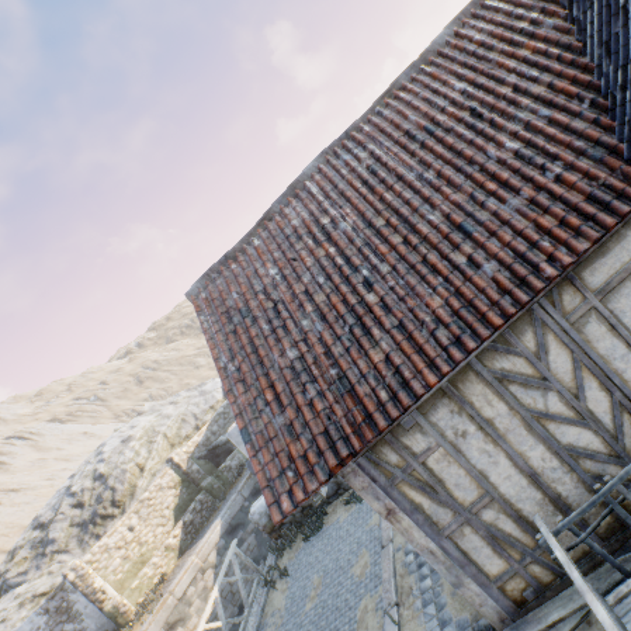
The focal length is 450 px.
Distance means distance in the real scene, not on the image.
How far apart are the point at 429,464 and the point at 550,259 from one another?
2.66 meters

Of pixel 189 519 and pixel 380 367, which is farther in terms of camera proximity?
pixel 189 519

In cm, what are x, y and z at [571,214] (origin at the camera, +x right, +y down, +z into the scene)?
(276, -109, 459)

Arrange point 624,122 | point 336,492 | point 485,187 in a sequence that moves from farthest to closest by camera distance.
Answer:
point 336,492 → point 485,187 → point 624,122

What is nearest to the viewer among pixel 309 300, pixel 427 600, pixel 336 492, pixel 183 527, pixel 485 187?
pixel 485 187

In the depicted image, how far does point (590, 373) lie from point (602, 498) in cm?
127

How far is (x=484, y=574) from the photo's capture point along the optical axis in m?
5.44

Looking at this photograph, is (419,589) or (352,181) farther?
(419,589)

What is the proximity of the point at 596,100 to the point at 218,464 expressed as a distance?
78.9 feet

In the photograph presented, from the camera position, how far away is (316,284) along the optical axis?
21.2 ft

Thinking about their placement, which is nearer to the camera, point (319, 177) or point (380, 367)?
point (380, 367)

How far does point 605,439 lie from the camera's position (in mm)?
4892

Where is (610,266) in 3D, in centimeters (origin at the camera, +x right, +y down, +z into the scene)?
(314, -53, 454)

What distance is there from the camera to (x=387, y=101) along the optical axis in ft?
22.9

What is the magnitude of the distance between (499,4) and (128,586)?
22584 millimetres

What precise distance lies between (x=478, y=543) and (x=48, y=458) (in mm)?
85394

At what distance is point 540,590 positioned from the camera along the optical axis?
17.6 feet

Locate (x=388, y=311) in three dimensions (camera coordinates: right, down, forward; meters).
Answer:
(0.93, -0.07, 5.57)

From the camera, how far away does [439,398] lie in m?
5.06

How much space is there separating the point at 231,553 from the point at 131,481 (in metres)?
18.0

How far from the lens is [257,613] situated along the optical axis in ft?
36.1

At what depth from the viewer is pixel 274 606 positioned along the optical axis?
1068 cm

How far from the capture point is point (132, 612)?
18556 mm
